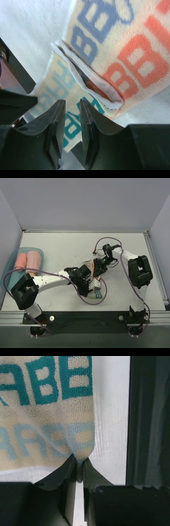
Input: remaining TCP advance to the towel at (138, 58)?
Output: Projected onto the approach axis, the distance from the fingertips to the towel at (138, 58) comes to 2.2 centimetres.
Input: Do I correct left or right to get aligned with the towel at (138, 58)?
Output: To bring the tool in line with the towel at (138, 58), nudge it right.
